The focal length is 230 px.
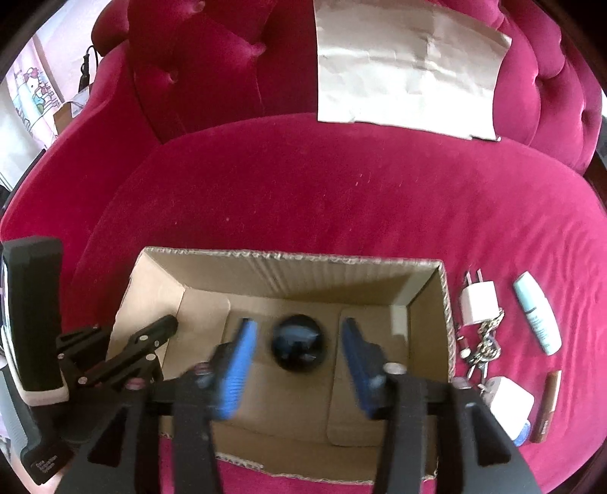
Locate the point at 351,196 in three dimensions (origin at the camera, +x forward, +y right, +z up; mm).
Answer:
(223, 52, 64)

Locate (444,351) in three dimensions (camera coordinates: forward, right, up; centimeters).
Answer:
(9.3, 7.2, -4.6)

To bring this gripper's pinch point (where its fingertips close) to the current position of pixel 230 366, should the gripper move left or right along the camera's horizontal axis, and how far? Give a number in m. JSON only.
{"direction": "left", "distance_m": 0.028}

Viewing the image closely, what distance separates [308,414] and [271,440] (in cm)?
3.6

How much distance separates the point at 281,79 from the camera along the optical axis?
0.881 ft

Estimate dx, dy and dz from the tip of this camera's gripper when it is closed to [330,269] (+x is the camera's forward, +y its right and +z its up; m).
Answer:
(0.003, 0.016, 0.031)

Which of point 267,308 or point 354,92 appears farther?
point 354,92

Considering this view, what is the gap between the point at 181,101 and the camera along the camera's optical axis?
0.952 ft

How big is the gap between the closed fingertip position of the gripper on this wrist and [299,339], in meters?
0.010

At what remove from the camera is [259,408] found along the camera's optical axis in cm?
14.5

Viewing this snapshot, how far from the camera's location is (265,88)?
28.2cm

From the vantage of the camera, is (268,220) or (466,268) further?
(268,220)

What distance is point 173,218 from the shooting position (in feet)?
0.837

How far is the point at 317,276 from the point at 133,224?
289mm

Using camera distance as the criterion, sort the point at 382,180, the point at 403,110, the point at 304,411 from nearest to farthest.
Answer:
the point at 304,411 < the point at 382,180 < the point at 403,110

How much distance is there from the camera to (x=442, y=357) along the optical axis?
3.69 inches

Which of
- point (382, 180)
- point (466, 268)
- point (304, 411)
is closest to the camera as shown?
point (304, 411)

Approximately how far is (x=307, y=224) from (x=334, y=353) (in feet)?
0.390

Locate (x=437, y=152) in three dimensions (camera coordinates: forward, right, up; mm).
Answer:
(232, 175, 136)

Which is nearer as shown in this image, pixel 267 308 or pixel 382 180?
pixel 267 308

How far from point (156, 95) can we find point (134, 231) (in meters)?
0.252

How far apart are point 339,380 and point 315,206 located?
0.524 ft

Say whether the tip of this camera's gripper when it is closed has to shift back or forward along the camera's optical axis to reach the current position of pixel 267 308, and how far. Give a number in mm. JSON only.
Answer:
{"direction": "forward", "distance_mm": 48}

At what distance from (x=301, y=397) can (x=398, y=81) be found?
0.400 m

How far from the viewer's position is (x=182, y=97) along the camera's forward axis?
28.4 centimetres

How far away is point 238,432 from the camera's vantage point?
0.136 meters

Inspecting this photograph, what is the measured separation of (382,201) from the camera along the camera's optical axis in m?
0.214
